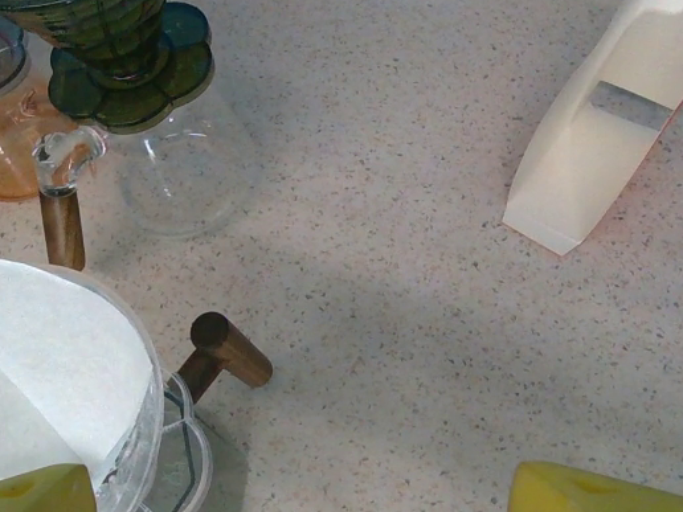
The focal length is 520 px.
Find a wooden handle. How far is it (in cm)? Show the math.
Pixel: (60, 209)
Edge pixels: (45, 233), (80, 229)
Apparent size = sqrt((80 - 45)^2 + (233 - 229)^2) = 35 px
Actual size ≈ 2.0 cm
Distance from the camera = focal length * actual size / apparent size = 520 * 2.0 / 35 = 29.7 cm
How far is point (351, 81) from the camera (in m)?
0.414
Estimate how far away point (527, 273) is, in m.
0.332
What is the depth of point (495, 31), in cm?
42.0
